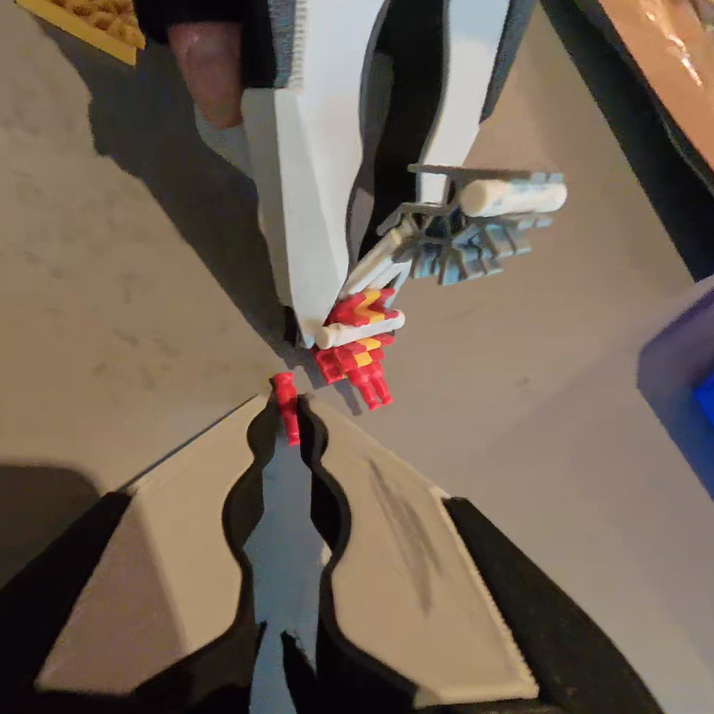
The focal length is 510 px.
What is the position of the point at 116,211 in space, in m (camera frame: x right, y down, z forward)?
(-0.074, -0.043, 0.158)

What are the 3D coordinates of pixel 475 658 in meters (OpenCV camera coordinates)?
(0.015, 0.040, 0.064)

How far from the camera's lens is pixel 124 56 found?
0.176m

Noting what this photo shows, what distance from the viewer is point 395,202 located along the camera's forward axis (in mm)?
153

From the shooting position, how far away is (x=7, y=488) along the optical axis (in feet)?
0.383

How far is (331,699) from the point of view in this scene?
127mm

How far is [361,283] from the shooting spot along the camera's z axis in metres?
0.141

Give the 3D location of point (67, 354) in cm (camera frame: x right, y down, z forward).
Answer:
(-8.1, 0.0, 13.6)

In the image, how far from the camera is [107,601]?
65 millimetres

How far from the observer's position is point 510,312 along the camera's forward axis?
0.675 ft

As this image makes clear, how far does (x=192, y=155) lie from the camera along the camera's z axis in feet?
0.577

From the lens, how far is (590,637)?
69mm
